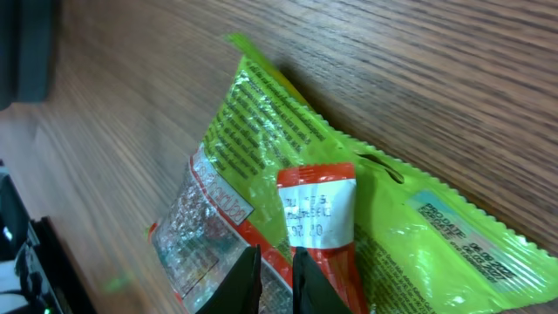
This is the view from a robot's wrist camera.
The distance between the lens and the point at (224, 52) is 16.2 centimeters.
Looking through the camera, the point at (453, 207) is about 9.7 centimeters away.
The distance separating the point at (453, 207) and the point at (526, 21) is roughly 6.2 centimeters.
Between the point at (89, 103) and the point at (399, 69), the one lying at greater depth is the point at (89, 103).
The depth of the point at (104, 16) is 24.2 centimeters.
